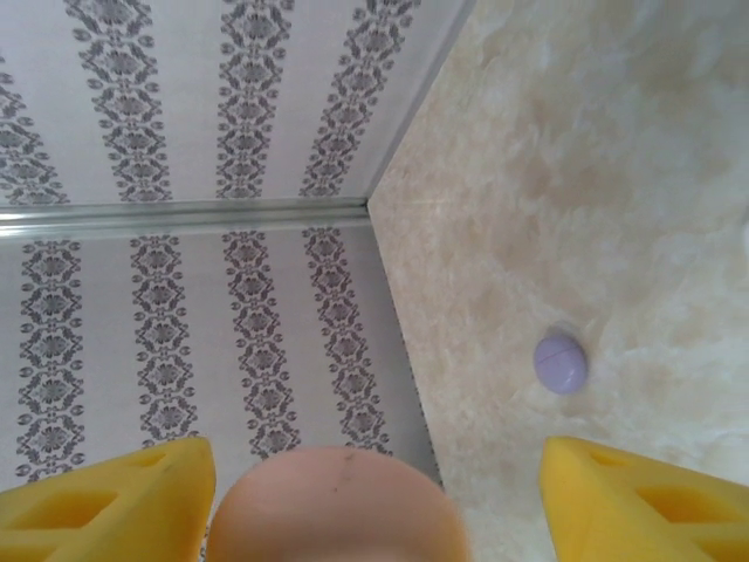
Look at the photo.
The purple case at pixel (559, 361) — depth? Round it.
15 in
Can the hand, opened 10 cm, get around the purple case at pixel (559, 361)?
yes
